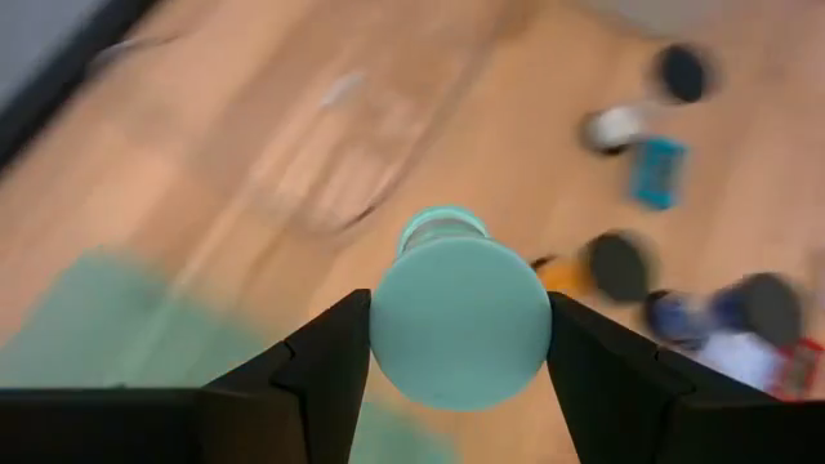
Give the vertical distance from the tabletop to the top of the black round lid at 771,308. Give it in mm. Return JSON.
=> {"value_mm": 99}
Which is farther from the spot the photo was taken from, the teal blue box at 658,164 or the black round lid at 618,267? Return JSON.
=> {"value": "teal blue box"}
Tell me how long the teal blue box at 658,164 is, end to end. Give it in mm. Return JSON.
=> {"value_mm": 65}
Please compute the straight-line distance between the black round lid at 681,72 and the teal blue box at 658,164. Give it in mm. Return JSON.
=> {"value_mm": 119}
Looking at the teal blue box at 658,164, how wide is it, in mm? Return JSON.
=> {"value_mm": 41}
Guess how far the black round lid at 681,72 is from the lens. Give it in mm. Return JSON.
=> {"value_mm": 418}
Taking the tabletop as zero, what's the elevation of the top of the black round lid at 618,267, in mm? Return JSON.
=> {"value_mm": 99}
